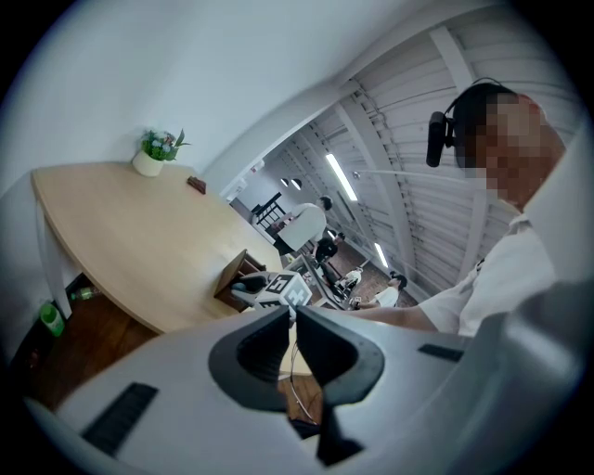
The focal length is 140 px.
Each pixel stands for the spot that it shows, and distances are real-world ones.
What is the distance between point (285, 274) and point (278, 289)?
4.5 cm

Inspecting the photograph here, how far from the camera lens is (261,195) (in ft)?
14.065

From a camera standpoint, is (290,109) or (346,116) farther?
(346,116)

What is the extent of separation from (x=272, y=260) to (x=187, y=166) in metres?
0.895

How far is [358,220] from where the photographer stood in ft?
13.149

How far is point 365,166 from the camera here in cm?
256.5

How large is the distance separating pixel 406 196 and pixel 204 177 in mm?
3103

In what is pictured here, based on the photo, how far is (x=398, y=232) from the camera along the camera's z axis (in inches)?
100.81

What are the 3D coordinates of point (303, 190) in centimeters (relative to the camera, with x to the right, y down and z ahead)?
(28.5, -152.8, 454.1)

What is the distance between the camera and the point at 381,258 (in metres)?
3.596

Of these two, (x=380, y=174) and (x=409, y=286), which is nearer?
(x=380, y=174)

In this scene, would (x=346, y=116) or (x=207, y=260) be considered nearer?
(x=207, y=260)

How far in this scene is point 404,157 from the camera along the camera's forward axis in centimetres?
161.0

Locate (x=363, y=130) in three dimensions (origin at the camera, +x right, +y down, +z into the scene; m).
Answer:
(0.975, -1.525, 1.614)

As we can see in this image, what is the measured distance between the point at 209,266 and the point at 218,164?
1241 millimetres

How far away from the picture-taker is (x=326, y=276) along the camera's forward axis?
2098mm

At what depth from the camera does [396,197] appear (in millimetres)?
2209

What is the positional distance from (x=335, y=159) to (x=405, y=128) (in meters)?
1.260

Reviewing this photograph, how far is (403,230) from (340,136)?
236.7cm

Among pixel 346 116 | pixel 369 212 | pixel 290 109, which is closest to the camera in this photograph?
pixel 290 109

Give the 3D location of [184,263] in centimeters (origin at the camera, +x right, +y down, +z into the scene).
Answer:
(-31.7, 7.7, 33.6)

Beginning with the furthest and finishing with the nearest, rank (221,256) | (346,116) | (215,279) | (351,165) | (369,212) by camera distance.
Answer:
1. (369,212)
2. (351,165)
3. (346,116)
4. (221,256)
5. (215,279)

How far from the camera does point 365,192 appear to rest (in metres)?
3.277
